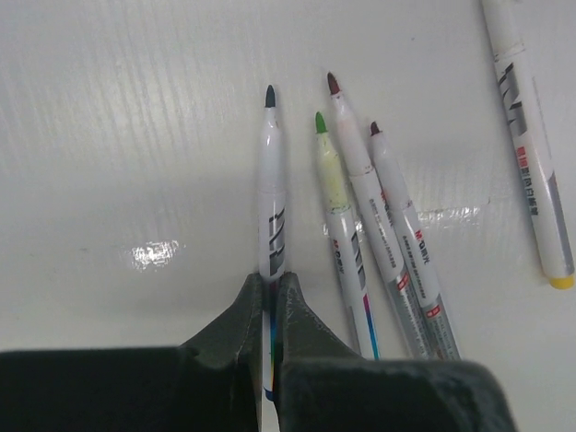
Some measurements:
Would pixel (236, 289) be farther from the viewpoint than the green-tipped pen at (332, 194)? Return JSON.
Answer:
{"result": true}
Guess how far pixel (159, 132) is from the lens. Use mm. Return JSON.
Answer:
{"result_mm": 126}
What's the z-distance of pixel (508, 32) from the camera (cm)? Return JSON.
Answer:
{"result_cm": 11.4}
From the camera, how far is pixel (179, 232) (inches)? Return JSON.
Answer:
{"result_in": 5.5}
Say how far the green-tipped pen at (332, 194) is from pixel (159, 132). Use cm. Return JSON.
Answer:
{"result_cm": 6.5}
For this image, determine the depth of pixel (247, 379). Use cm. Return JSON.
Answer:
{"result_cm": 6.5}
